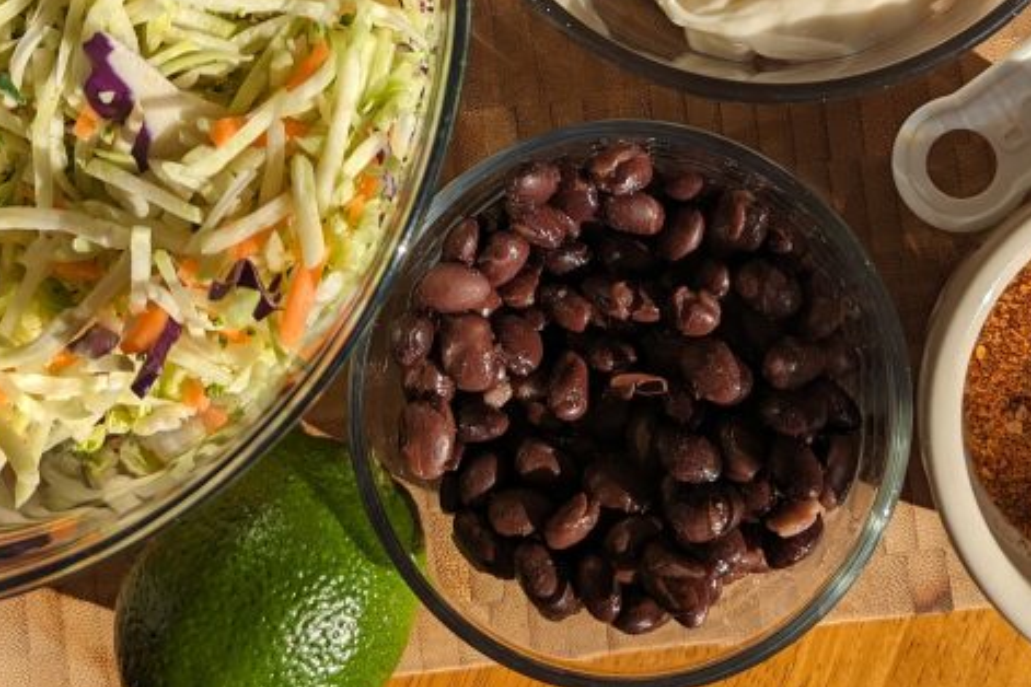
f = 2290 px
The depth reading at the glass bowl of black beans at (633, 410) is 44 cm.
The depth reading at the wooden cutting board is 47 cm.
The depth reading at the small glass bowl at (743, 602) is 45 cm.
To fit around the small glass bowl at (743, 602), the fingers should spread 11 cm.
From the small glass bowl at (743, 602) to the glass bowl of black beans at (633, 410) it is 5 cm.
